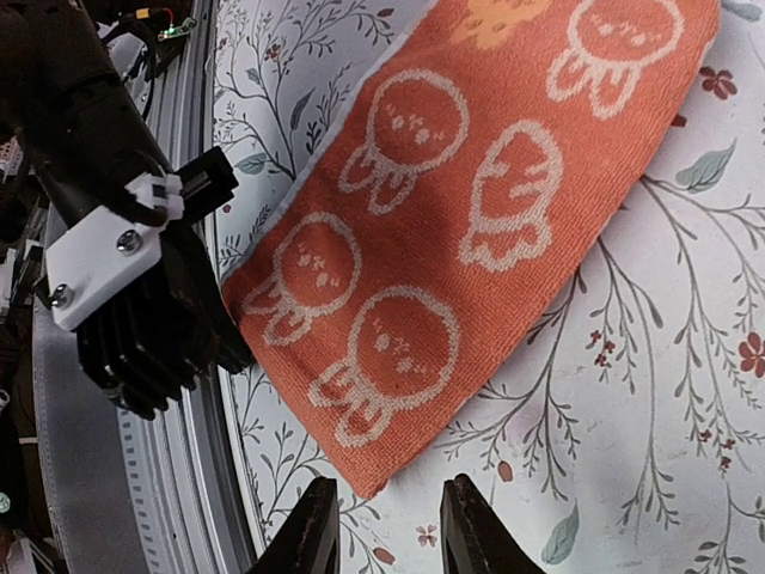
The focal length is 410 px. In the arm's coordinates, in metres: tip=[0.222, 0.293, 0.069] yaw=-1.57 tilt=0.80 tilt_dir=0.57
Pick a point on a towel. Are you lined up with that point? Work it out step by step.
Towel: at (460, 188)
Spot straight below the gripper: (467, 448)
Offset right in the picture ≈ 0.007 m
Offset up in the picture ≈ 0.098 m
Picture right, in the arm's axes = (cos(yaw), sin(yaw)) = (cos(-1.57), sin(-1.57)) = (0.001, -1.000)
Picture up, in the arm's axes = (-sin(yaw), cos(yaw)) = (1.000, 0.001)
Move = offset right · picture right + offset up · picture up = 0.007 · (0.001, -1.000) + 0.098 · (1.000, 0.001) = (0.098, -0.007) m
Target = tip + move = (0.222, 0.293) + (0.098, -0.007) = (0.320, 0.286) m
Distance to move = √(0.098² + (-0.007)²) = 0.098 m
Lined up (within 0.02 m)? 0.098 ≥ 0.02, so no
